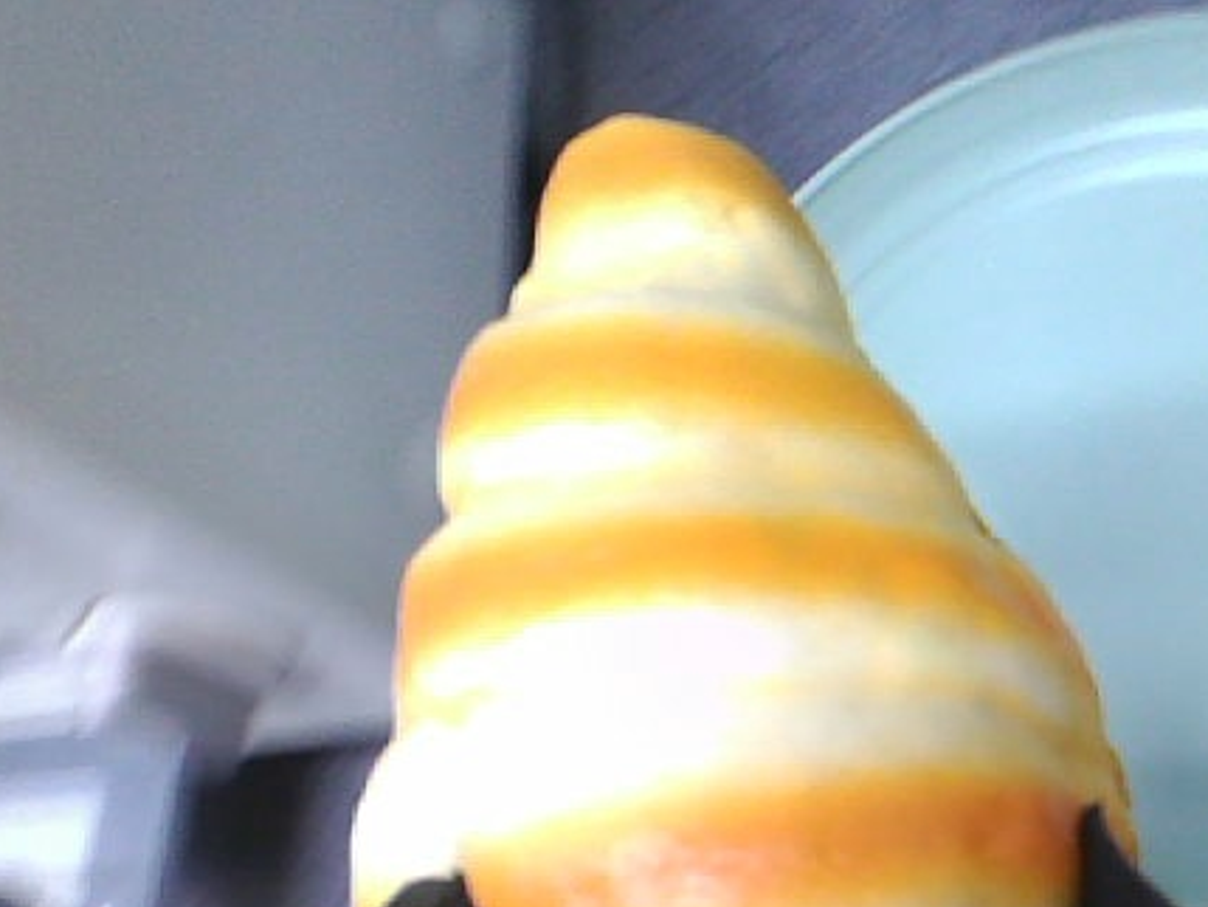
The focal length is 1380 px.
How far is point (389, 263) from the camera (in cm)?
26.5
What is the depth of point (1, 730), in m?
0.313
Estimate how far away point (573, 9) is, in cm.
40.8
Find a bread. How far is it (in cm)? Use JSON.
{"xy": [753, 747], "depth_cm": 10.6}
